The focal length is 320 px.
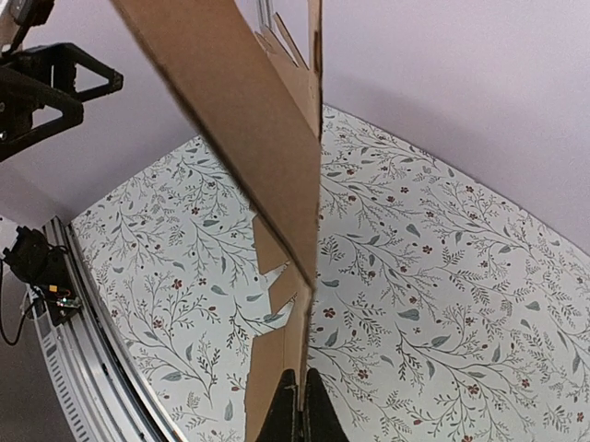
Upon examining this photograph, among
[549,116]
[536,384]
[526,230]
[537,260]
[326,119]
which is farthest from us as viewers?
[326,119]

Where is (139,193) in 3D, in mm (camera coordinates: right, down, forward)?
(-357, -59, 655)

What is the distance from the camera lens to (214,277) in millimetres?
502

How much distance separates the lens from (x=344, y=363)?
0.397 meters

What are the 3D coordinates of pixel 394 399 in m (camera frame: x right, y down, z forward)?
(0.129, 0.238, 0.356)

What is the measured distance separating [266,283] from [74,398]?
1.265 ft

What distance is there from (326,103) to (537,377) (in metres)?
0.793

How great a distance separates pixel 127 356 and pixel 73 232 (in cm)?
35.9

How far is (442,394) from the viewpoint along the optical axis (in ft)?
1.145

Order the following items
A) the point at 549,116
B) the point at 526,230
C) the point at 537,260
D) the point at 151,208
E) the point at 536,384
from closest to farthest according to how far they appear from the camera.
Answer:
the point at 536,384
the point at 549,116
the point at 537,260
the point at 526,230
the point at 151,208

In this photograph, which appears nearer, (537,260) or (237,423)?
(237,423)

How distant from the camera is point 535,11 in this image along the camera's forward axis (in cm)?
30.7

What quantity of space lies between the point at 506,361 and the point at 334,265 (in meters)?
0.317

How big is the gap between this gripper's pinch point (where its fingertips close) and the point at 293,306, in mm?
346

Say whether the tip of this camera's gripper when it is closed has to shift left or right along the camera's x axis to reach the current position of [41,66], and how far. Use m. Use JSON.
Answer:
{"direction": "left", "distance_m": 0.222}

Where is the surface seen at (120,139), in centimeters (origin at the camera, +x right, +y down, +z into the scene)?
(-43.2, -19.7, 67.3)

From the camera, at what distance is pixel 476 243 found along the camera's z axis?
0.497m

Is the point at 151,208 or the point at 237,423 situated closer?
the point at 237,423

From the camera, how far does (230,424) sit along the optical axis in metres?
0.350

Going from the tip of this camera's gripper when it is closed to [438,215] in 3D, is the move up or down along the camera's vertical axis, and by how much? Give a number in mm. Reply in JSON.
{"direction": "up", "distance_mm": 61}

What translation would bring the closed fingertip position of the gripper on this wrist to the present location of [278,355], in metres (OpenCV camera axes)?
(-0.026, 0.136, 0.315)

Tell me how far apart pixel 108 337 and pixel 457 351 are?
1.802 ft

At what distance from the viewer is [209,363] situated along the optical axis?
0.409m

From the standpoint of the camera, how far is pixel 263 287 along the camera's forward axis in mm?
482

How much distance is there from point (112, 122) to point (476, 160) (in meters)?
0.820

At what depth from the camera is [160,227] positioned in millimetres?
582

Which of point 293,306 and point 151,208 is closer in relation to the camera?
point 293,306
